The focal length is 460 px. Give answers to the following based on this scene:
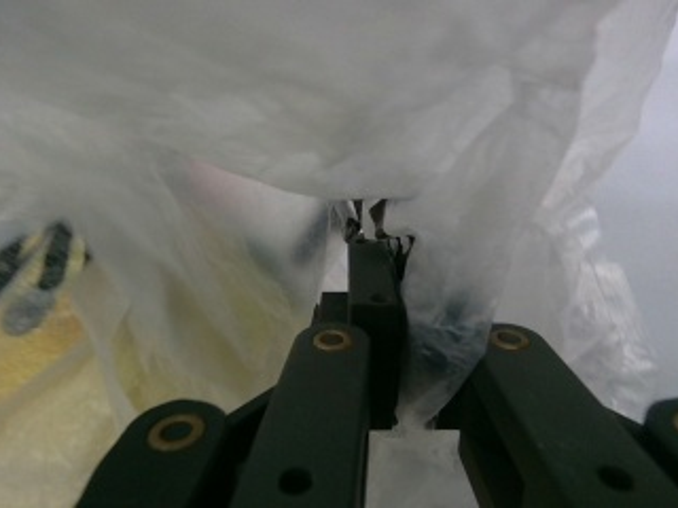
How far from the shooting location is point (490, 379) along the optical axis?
6.5 cm

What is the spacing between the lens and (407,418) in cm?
8.2

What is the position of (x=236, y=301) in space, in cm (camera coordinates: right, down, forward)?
(-3.6, 1.7, 16.5)

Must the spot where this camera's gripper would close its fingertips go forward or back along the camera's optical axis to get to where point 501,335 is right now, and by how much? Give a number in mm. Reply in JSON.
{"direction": "back", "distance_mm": 36}

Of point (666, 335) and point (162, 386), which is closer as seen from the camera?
point (666, 335)

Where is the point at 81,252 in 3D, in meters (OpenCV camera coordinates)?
(-0.093, 0.000, 0.173)

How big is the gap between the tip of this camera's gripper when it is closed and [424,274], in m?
0.03

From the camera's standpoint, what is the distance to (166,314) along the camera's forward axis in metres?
0.17

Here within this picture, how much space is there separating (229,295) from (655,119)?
170 mm

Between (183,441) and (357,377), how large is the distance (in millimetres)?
23

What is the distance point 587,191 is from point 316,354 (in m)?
0.13

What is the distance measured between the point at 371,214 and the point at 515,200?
40 millimetres

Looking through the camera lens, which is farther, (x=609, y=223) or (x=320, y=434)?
(x=609, y=223)

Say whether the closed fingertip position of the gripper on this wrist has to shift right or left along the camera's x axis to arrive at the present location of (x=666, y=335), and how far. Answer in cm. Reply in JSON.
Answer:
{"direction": "right", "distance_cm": 7.6}

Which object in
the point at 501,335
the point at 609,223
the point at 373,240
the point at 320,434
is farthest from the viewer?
the point at 609,223

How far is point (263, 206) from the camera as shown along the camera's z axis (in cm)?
16.9

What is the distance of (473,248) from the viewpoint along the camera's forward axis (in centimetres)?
8.5

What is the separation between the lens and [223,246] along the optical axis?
16.9 cm

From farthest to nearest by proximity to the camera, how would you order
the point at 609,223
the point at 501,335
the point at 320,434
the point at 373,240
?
the point at 609,223, the point at 373,240, the point at 501,335, the point at 320,434

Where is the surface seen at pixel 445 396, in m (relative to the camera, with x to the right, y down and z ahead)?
(0.018, 0.024, 0.076)

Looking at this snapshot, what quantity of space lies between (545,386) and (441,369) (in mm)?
18

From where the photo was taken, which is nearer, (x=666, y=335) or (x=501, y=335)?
(x=501, y=335)

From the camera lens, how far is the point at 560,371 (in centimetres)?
6.5

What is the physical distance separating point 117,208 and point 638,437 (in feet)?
0.56

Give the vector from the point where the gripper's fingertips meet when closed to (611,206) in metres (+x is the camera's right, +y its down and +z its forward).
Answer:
(0.076, -0.023, 0.038)

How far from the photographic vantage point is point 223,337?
0.530ft

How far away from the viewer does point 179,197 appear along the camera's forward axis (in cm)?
17.2
